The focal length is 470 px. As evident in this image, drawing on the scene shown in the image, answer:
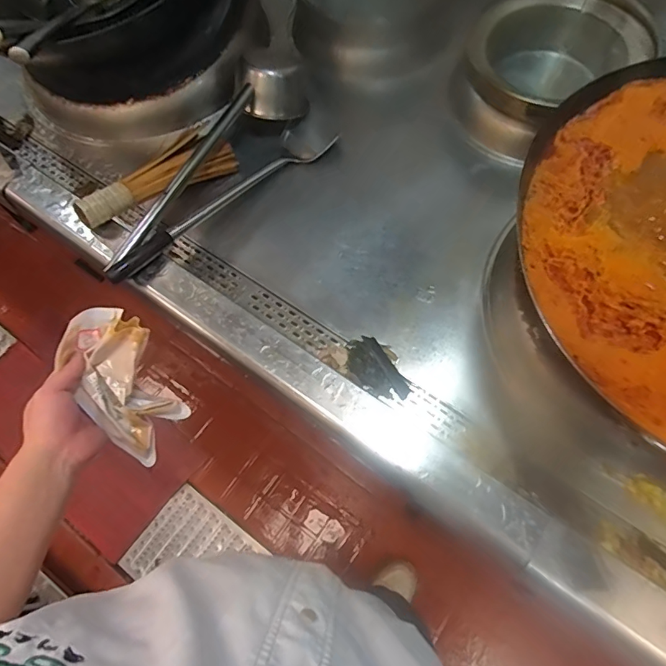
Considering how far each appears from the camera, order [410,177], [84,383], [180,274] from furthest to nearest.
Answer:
[410,177], [180,274], [84,383]

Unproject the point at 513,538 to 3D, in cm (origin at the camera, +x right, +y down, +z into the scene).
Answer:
(22.4, 25.5, 58.1)

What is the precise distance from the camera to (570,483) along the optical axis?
2.155ft

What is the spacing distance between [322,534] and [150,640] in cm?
115.1

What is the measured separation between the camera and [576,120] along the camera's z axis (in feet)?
2.015

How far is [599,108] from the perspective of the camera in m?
0.618

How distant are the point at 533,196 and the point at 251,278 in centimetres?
47.9

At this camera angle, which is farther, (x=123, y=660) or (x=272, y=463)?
(x=272, y=463)

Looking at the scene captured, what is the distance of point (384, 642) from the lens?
0.346 meters

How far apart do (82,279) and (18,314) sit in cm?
26.7

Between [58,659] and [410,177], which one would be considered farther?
[410,177]

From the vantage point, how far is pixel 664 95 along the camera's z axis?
0.616 m

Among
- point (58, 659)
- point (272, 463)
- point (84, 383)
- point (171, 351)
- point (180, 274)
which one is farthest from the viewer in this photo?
point (171, 351)

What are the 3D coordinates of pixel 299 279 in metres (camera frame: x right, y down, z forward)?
(-0.060, -0.095, 0.836)

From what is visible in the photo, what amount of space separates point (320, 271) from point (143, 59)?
50.8cm

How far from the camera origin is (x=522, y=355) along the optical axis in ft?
2.281

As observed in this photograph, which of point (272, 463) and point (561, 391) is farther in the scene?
point (272, 463)

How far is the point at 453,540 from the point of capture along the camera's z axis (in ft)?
4.308

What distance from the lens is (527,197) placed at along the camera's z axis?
0.577 m

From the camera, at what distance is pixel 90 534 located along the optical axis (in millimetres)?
1374

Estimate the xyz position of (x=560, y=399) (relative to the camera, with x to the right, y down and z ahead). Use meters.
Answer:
(0.324, 0.094, 0.668)

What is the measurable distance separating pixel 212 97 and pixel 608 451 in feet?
3.192

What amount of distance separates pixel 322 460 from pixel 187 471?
417 millimetres
